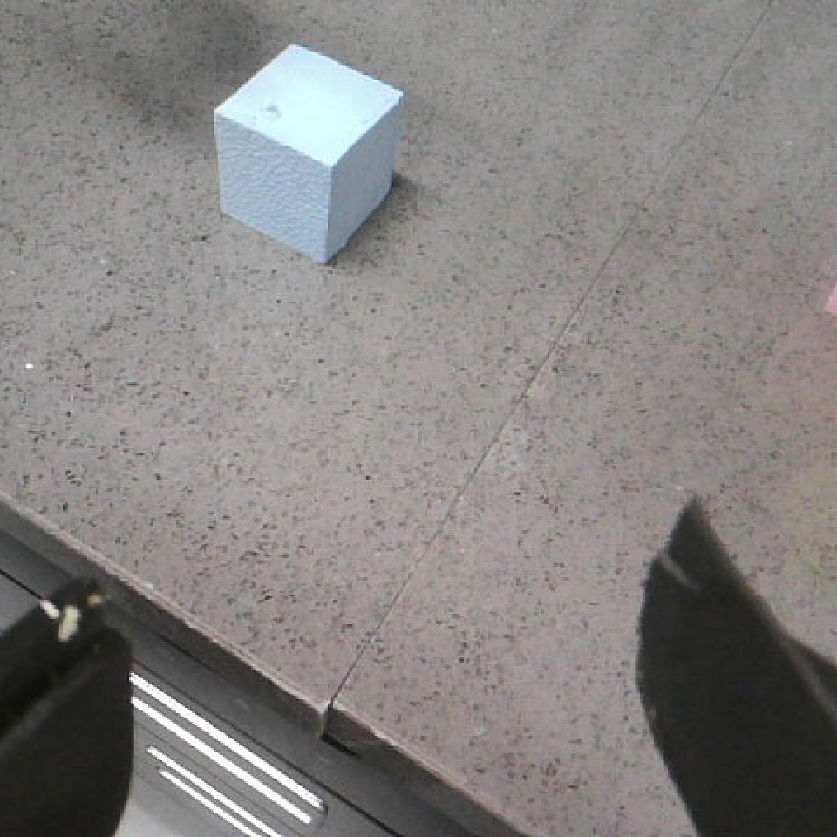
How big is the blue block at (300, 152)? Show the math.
Actual size ~ 8.2 cm
Endpoints: (261, 229), (345, 66)
Apparent size = sqrt((345 - 261)**2 + (229 - 66)**2) = 183 px
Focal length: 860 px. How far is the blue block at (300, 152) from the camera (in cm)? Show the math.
Depth = focal length * actual size / apparent size = 860 * 8.2 / 183 = 38.5 cm
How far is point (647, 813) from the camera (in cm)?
28.1
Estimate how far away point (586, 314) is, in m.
0.400
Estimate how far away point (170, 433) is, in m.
0.343
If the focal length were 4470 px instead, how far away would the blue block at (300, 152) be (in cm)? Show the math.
Depth = focal length * actual size / apparent size = 4470 * 8.2 / 183 = 200.3 cm
